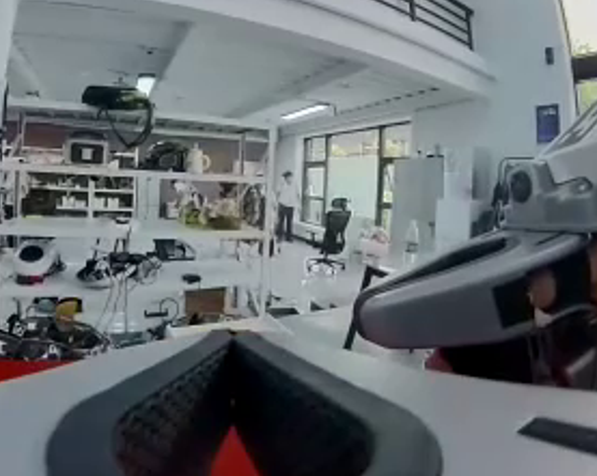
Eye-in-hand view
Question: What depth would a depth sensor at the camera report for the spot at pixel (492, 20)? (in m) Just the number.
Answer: 3.73

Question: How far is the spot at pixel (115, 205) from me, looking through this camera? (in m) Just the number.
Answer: 6.29

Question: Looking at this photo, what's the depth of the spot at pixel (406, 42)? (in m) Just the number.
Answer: 2.99

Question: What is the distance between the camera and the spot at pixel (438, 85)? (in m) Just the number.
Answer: 3.59

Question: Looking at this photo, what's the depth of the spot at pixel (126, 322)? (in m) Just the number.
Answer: 2.06

